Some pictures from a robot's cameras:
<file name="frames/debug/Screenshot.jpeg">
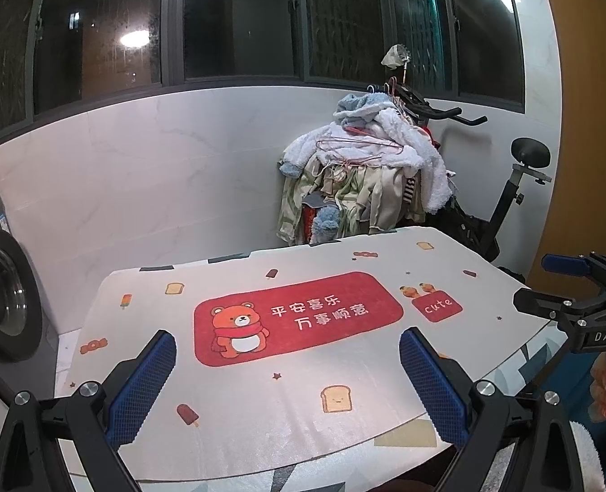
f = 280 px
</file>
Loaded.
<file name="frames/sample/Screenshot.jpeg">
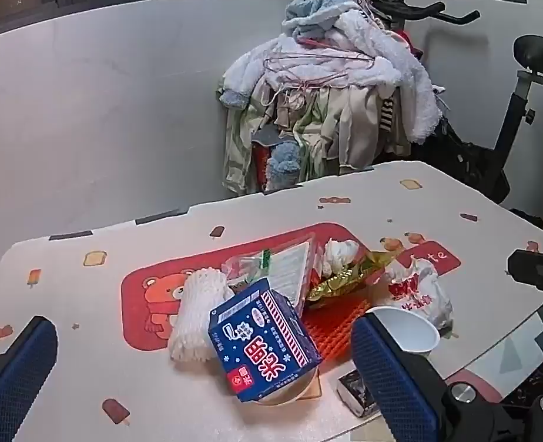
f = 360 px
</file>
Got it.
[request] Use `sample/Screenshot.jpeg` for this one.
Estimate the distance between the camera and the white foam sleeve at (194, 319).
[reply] Somewhere near 38.6cm.
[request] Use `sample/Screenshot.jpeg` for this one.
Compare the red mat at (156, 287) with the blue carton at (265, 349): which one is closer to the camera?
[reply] It looks like the blue carton is nearer.
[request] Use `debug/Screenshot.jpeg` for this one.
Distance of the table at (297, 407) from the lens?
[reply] 32.2cm, roughly.
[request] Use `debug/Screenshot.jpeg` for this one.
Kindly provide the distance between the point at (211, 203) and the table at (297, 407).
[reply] About 109.7cm, straight-line.
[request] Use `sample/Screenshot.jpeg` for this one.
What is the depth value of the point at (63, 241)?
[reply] Roughly 61.9cm from the viewpoint.
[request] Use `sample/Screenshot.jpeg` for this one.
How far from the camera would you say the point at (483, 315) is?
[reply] Looks like 41.9cm.
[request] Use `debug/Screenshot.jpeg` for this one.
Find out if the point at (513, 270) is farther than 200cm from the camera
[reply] no
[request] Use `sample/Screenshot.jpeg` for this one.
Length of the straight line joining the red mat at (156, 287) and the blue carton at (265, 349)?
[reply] It's about 24.8cm.
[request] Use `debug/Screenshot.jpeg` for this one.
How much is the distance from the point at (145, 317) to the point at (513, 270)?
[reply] approx 169.6cm
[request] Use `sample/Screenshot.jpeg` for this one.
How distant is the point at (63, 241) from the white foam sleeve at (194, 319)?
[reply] 40.0cm
